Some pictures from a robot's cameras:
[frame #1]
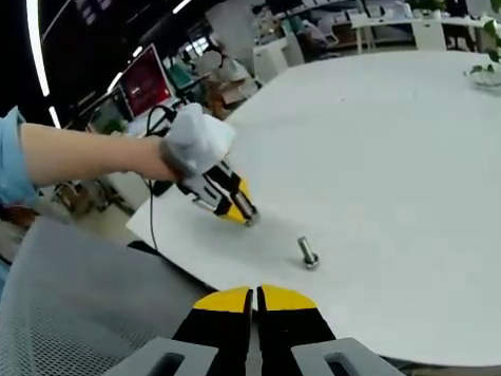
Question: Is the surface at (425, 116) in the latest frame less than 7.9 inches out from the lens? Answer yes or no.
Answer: No

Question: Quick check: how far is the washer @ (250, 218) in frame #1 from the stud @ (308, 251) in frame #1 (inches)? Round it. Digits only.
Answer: 6

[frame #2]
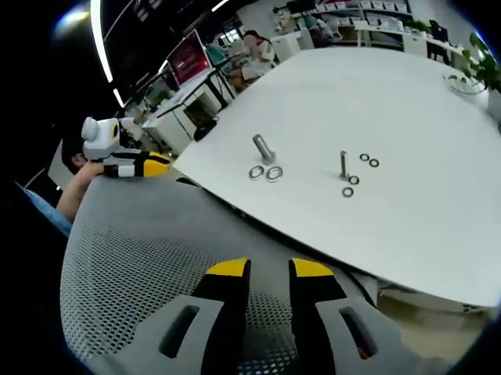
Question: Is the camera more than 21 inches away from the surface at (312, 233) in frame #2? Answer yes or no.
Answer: No

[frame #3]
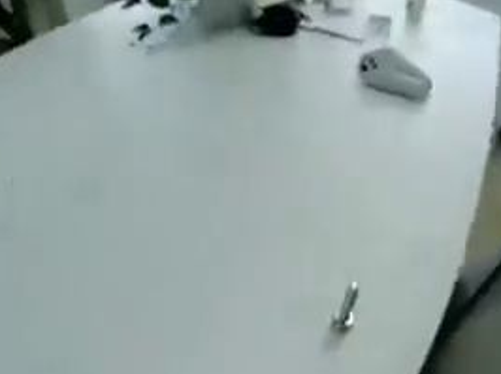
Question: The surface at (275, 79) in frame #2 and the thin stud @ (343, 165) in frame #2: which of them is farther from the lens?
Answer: surface at (275, 79) in frame #2

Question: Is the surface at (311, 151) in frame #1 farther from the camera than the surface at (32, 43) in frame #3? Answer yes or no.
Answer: No

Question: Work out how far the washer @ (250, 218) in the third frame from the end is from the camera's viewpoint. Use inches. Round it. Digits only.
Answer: 15

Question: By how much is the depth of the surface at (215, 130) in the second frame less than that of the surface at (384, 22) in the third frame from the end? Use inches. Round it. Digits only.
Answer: 46

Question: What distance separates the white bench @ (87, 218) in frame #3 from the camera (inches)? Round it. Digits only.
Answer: 17

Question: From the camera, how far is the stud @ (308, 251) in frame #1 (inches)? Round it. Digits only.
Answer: 10

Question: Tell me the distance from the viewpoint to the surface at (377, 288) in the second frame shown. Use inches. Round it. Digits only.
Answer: 6

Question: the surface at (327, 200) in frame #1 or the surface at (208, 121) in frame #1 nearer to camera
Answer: surface at (208, 121) in frame #1

